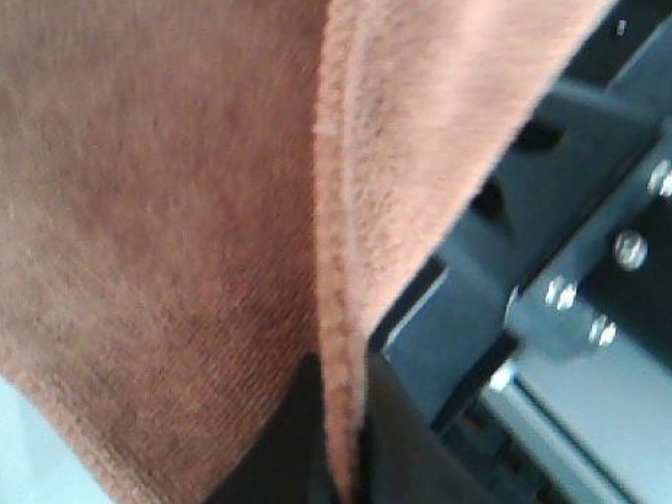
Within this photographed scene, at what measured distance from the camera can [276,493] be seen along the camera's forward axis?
0.078m

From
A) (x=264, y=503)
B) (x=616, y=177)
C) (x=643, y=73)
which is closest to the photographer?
(x=264, y=503)

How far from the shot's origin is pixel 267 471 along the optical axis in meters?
0.083

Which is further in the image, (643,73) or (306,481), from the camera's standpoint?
(643,73)

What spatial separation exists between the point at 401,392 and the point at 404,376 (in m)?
0.241

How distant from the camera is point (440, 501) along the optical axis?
0.252 ft

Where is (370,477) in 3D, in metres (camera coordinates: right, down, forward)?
(0.004, 0.026, 0.083)

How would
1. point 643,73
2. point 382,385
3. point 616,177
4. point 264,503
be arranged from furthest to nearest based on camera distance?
point 643,73 → point 616,177 → point 382,385 → point 264,503

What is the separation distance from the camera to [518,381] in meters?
0.379

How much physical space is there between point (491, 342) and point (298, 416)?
0.280 meters

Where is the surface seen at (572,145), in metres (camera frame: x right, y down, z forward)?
(0.086, -0.039, 0.260)

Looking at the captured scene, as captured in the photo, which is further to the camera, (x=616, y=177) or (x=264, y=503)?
(x=616, y=177)

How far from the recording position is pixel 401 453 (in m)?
0.086

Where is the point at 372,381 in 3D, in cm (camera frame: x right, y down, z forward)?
(0.5, 1.9, 10.5)

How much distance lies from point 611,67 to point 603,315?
0.398ft

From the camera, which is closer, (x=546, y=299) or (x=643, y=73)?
(x=546, y=299)

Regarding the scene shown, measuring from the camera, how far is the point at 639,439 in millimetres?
320

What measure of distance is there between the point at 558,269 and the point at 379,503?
178mm

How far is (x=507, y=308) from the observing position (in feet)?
0.799

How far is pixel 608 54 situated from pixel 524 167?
0.249 feet

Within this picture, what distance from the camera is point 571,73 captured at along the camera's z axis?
318 millimetres

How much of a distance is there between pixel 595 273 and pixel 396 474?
0.598ft

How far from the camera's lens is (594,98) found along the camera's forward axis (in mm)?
273
